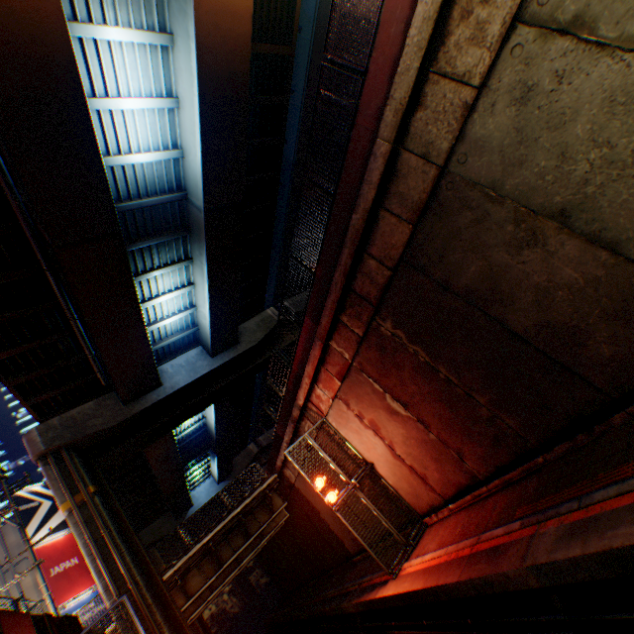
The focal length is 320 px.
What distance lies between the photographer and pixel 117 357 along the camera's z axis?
15.0m

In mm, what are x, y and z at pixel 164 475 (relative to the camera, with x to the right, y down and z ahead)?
(-12817, 13318, 26719)

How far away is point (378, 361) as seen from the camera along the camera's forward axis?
9.10 meters

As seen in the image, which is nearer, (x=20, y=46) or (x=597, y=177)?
(x=597, y=177)

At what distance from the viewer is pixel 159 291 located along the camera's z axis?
644 inches

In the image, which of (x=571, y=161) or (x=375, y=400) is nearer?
(x=571, y=161)

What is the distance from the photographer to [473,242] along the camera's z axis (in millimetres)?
5961

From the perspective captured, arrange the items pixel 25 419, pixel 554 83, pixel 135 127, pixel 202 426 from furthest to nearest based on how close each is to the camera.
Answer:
pixel 25 419
pixel 202 426
pixel 135 127
pixel 554 83

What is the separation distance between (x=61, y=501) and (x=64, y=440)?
2.77 meters

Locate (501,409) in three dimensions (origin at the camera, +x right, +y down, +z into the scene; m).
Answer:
(4.08, 2.05, 7.00)

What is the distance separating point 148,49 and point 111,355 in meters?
12.0

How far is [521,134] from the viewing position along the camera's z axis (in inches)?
190

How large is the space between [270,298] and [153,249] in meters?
13.4

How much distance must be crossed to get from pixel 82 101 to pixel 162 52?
3712 mm

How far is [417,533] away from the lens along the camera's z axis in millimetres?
10328

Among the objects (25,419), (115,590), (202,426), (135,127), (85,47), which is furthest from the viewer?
(25,419)

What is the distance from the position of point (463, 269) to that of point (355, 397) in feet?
19.4

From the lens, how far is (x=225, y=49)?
1030 centimetres

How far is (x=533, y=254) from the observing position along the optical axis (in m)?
5.37

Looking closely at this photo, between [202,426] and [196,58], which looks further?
[202,426]

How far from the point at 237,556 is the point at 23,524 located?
1059 cm

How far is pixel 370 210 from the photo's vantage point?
7.05 m

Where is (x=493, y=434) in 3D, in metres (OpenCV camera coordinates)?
(4.15, 2.75, 7.43)
